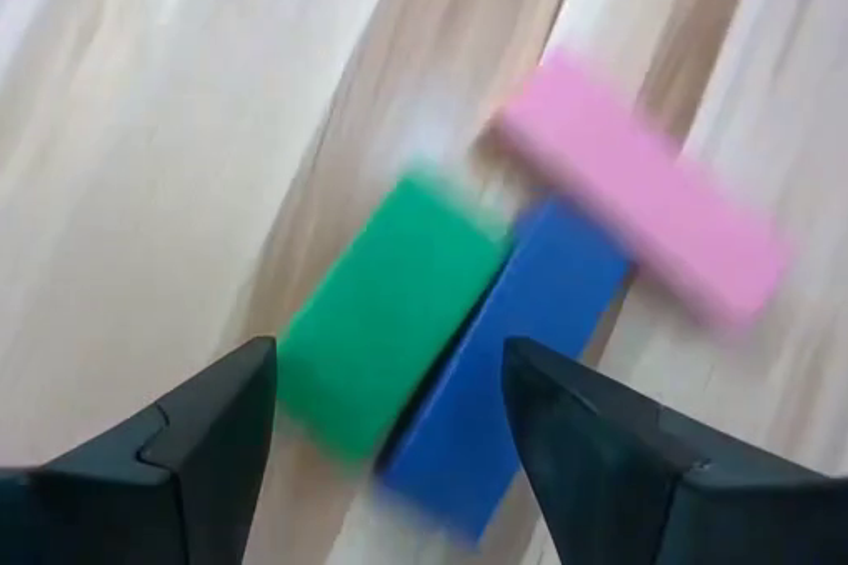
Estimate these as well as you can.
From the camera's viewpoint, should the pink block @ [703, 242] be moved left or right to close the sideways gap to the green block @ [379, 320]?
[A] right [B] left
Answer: B
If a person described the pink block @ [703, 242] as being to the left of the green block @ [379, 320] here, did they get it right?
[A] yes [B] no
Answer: B
